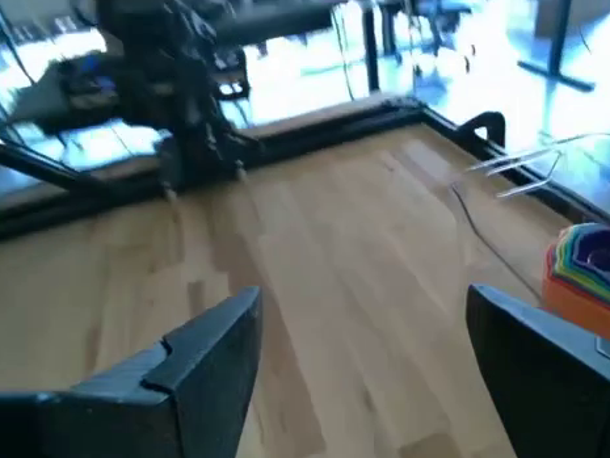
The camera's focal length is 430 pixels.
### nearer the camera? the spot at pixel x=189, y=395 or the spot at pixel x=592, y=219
The spot at pixel x=189, y=395.

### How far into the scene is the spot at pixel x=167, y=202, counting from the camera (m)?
0.63 metres.

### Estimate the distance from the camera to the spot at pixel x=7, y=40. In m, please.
2.95 metres.

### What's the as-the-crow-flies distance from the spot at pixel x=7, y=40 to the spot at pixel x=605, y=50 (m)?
4.36 metres.

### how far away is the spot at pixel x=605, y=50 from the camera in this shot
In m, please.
3.17 metres.

